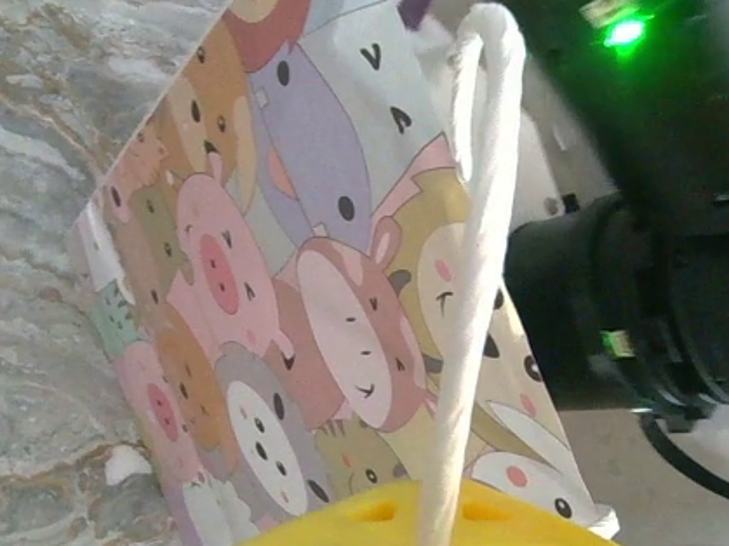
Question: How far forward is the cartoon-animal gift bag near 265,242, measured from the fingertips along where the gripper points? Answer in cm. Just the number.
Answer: 9.5

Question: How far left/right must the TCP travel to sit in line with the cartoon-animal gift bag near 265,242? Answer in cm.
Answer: 4.2 to the left

